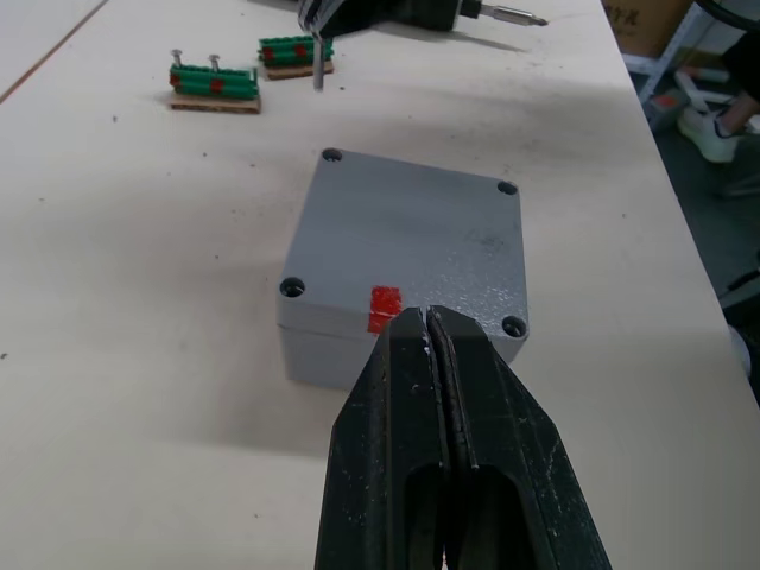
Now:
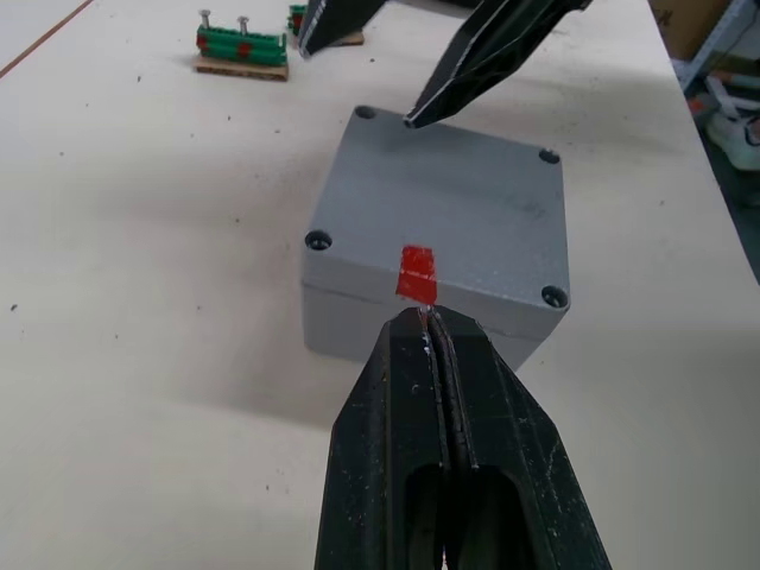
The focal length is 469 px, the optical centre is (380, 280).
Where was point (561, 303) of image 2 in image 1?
[520, 332]
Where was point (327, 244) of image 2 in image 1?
[300, 289]
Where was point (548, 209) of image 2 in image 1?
[506, 241]
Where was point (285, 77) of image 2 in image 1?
[258, 110]
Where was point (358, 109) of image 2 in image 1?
[325, 152]
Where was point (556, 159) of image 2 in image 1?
[514, 190]
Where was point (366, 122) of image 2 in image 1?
[334, 165]
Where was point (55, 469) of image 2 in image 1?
[52, 513]
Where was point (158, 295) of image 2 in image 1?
[144, 336]
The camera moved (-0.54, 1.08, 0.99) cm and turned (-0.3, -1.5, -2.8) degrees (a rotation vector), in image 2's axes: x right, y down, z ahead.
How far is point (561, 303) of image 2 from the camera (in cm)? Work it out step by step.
Same point in image 1: (520, 332)
Lens distortion: small
Corrected for the turn = (520, 332) rotated by (0.3, 1.5, 2.8) degrees = (531, 337)
Parallax in y = 337 − 303 = 34 px
Pixels from centre = 337 − 280 = 57 px
Depth = (focal length × move down − pixels from centre × move ahead) ÷ parallax = (469 × 1.08 − 57 × 0.99) ÷ 34 = (506.52 − 56.43) ÷ 34 = 450.09 ÷ 34 = 13.2 cm
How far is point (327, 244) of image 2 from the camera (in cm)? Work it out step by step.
Same point in image 1: (300, 289)
Lens distortion: small
Corrected for the turn = (300, 289) rotated by (0.3, 1.5, 2.8) degrees = (312, 283)
Parallax in y = 283 − 244 = 39 px
Pixels from centre = 283 − 280 = 3 px
Depth = (focal length × move down − pixels from centre × move ahead) ÷ parallax = (469 × 1.08 − 3 × 0.99) ÷ 39 = (506.52 − 2.97) ÷ 39 = 503.55 ÷ 39 = 12.9 cm
